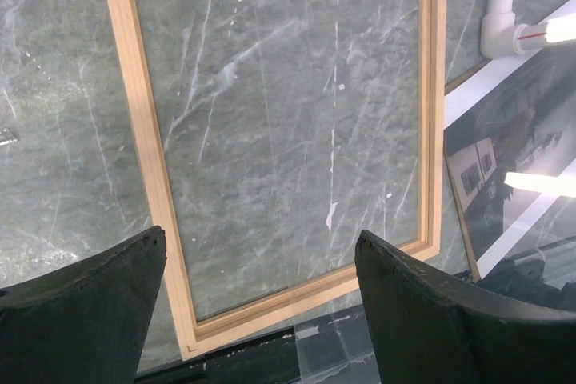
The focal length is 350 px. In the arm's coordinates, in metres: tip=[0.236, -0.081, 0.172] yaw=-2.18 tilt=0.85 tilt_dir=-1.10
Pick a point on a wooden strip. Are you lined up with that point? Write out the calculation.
Wooden strip: pixel (158, 200)
Where the gripper would land, going straight down: (175, 185)
Offset right in the picture: about -0.017 m
Offset up in the picture: about -0.009 m
Picture right, in the arm's axes = (cos(yaw), sin(yaw)) = (cos(-2.18), sin(-2.18)) = (-0.572, -0.820)
Picture up, in the arm's axes = (-sin(yaw), cos(yaw)) = (0.820, -0.572)
Move = offset right * picture right + offset up * picture up = -0.017 * (-0.572, -0.820) + (-0.009) * (0.820, -0.572) = (0.002, 0.019) m
Goal = tip + move = (0.236, -0.081) + (0.002, 0.019) = (0.238, -0.062) m
Length of the move = sqrt(0.002^2 + 0.019^2) = 0.019 m
Lined up (within 0.02 m)? 0.019 < 0.02, so yes
